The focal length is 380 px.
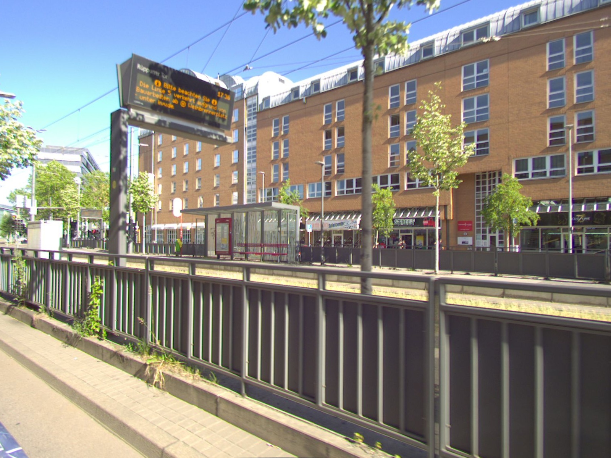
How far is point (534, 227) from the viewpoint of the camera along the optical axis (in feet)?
95.5

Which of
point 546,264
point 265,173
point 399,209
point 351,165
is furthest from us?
point 265,173

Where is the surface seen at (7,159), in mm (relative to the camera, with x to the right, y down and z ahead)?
(-8065, -1815, 9851)

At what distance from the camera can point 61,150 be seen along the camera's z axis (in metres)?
24.8

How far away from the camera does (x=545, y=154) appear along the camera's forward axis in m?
29.3

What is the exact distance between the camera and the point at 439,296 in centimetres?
981

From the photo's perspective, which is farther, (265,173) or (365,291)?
(265,173)

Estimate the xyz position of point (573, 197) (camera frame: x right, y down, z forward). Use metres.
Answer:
(18.88, -2.20, 28.02)

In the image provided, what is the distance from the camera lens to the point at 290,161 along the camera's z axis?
147 feet

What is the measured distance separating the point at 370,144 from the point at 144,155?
71.0 m

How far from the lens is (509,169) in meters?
30.5

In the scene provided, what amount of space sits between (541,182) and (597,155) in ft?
11.6

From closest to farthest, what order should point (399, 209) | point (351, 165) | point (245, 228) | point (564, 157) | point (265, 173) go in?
point (245, 228) < point (564, 157) < point (399, 209) < point (351, 165) < point (265, 173)

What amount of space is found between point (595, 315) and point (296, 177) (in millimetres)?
37659

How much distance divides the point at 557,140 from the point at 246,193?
109 ft

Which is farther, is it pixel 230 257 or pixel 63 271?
pixel 230 257

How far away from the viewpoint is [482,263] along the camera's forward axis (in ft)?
43.5

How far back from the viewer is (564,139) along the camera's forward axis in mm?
30195

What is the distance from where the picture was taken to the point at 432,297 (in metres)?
9.91

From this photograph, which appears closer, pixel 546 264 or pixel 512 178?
pixel 546 264

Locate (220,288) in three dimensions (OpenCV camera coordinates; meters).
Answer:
(-2.54, 1.71, 11.19)

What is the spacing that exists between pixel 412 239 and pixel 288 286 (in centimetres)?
2621

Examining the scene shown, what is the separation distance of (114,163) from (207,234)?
51.3 metres
